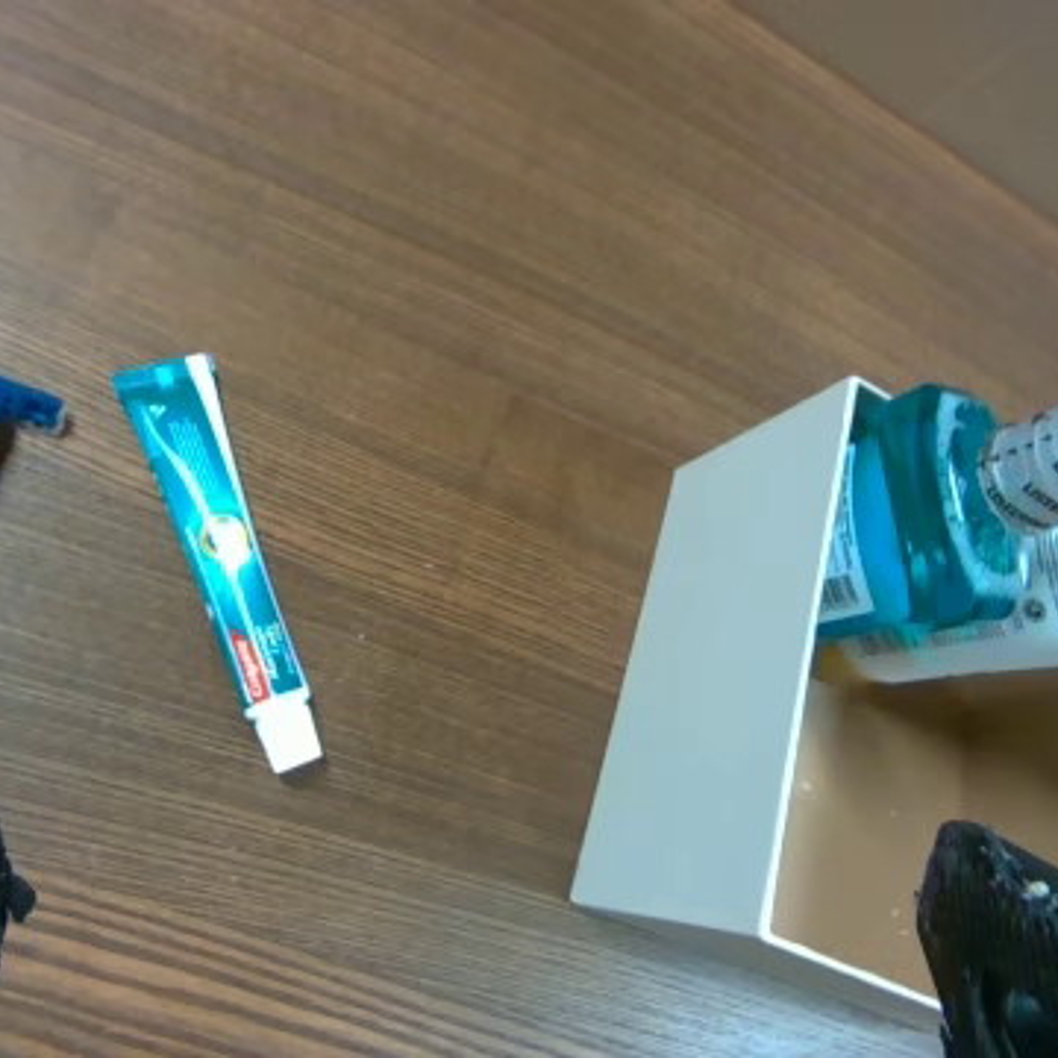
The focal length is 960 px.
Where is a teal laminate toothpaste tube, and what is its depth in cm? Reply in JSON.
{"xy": [168, 392], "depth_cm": 32.0}
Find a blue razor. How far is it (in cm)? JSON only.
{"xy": [1, 401], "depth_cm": 29.6}
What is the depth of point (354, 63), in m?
0.40
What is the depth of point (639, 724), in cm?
34.9
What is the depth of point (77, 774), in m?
0.29
